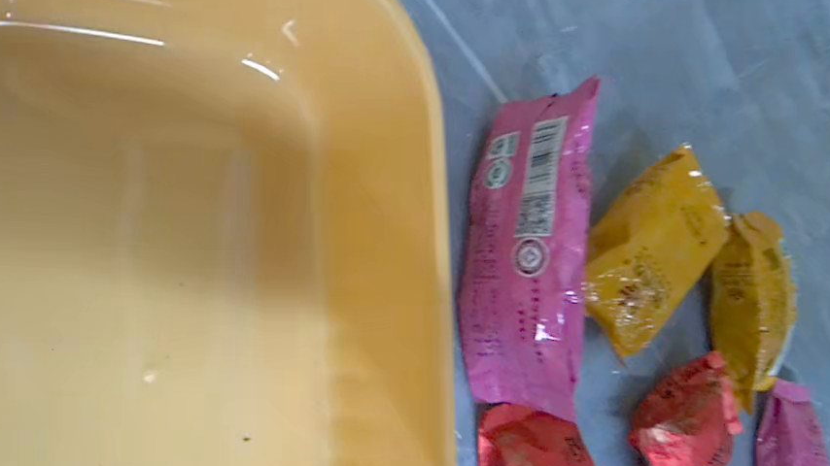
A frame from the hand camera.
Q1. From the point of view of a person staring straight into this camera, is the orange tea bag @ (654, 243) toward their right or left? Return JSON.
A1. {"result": "left"}

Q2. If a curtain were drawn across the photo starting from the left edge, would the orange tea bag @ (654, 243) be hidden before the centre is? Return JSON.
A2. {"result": "no"}

